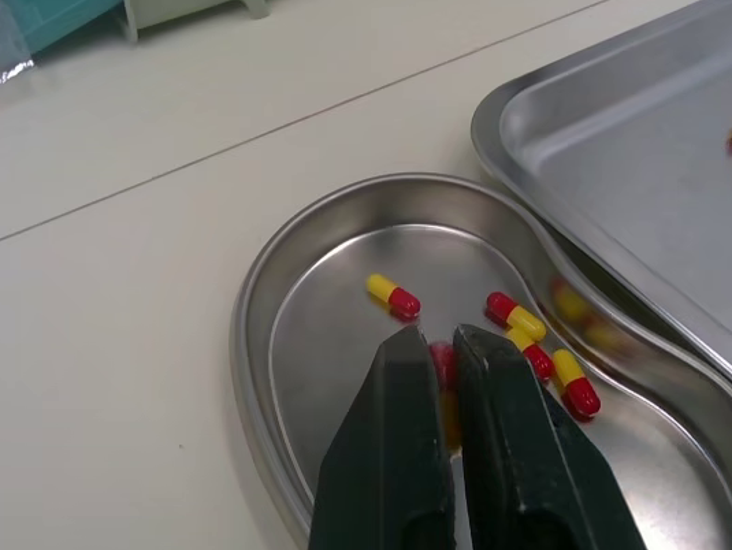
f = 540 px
> Give me the depth of pixel 668,524. In inches, please. No need to be exact.
That's 6 inches.
> Of the two, pixel 15,118 and pixel 162,171, which is closest to the camera?
Going with pixel 162,171.
> For pixel 241,382 and pixel 702,290, whose distance to the camera is larger?
Farther: pixel 702,290
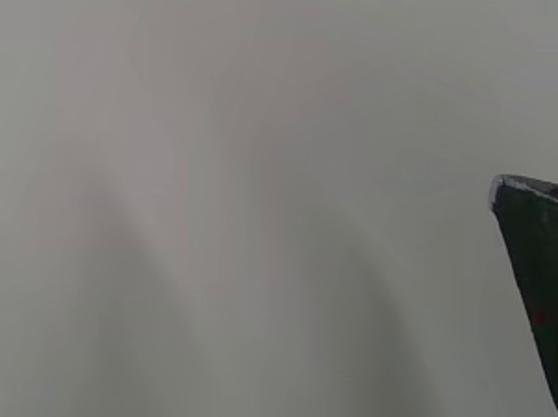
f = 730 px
> Give me the depth of pixel 197,193. In inches, please. No need to be exact.
That's 6 inches.
> Of the two, pixel 101,134 and pixel 544,345, which is closest to the camera?
Going with pixel 544,345.
